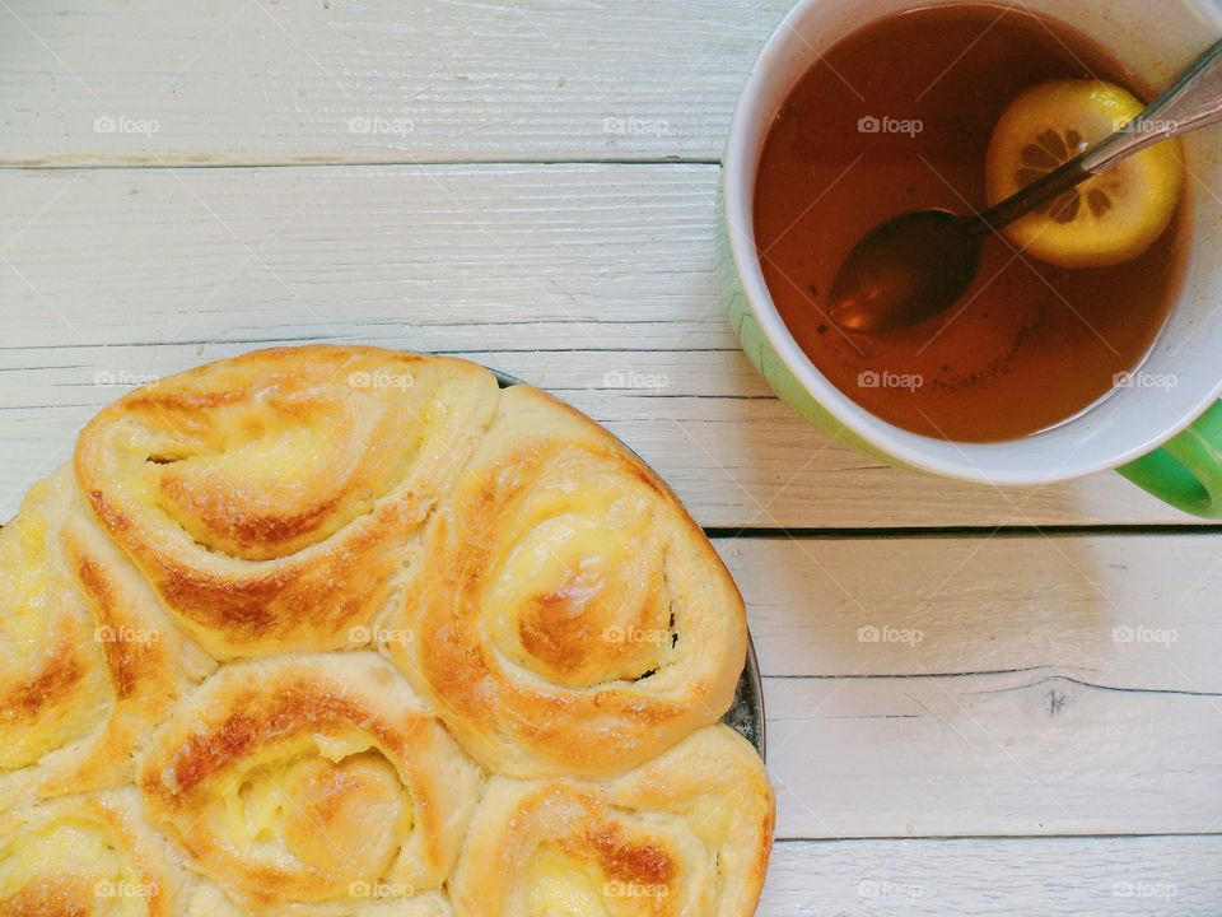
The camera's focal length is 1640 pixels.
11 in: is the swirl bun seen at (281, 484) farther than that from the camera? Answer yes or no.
Yes

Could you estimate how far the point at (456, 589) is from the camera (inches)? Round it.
16 in

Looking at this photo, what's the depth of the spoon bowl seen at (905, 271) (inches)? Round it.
17 in

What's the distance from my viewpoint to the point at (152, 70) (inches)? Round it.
19 in

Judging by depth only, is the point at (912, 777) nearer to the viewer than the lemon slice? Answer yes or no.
No

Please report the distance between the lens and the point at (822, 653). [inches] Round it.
19 in

